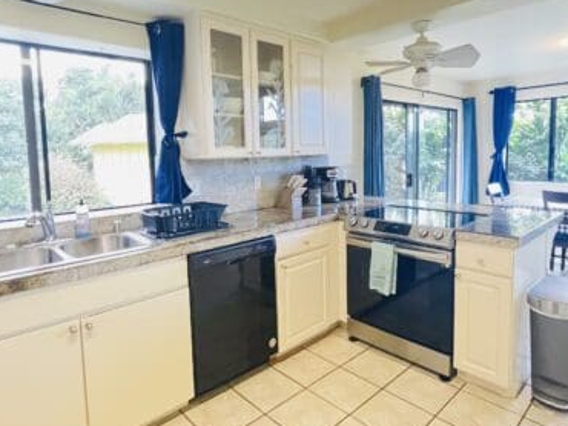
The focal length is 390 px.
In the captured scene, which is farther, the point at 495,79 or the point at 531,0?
the point at 495,79

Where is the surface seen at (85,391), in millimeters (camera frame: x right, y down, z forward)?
(-836, 738, 1700)

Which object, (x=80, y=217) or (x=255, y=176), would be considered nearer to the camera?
(x=80, y=217)

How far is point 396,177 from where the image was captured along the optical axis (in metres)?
4.74

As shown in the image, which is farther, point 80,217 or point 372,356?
point 372,356

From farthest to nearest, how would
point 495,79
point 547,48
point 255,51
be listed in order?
point 495,79, point 547,48, point 255,51

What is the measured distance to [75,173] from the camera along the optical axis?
230 cm

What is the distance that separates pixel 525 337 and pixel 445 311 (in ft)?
1.44

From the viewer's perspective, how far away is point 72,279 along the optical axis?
62.8 inches

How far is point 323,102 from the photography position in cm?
314

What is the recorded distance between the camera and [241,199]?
2901 millimetres

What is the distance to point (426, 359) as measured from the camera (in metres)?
2.40

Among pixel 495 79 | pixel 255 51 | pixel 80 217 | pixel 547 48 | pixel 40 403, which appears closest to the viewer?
pixel 40 403

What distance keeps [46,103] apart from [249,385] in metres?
1.98

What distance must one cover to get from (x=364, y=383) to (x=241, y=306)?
33.0 inches

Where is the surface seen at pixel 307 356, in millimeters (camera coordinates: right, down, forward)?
(153, 912, 2621)

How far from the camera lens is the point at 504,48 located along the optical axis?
3.94 m

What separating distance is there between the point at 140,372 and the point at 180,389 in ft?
0.85

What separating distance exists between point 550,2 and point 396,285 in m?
2.28

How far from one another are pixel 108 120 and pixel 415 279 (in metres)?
2.13

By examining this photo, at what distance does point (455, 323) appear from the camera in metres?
2.25

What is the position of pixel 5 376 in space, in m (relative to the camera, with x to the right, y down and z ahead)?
(-1.03, 0.59, 1.49)

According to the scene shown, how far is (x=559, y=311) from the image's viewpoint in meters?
2.00
